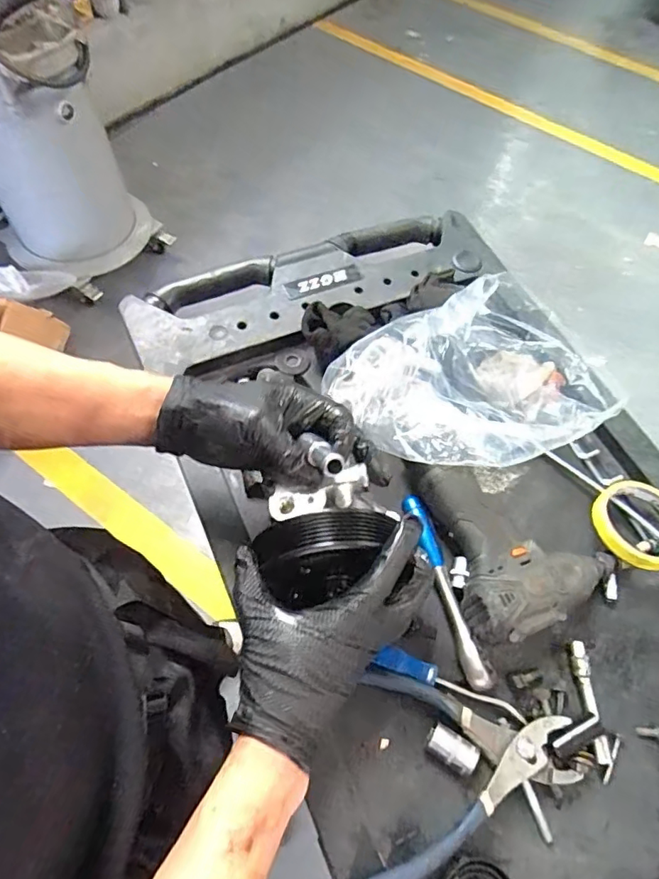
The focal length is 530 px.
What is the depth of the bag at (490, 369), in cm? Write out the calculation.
Edge pixels: (386, 453), (551, 316)
Actual size ≈ 21.3 cm
Apparent size = sqrt((551 - 386)^2 + (453 - 316)^2) = 214 px
Distance from the camera = focal length * actual size / apparent size = 530 * 21.3 / 214 = 52.8 cm
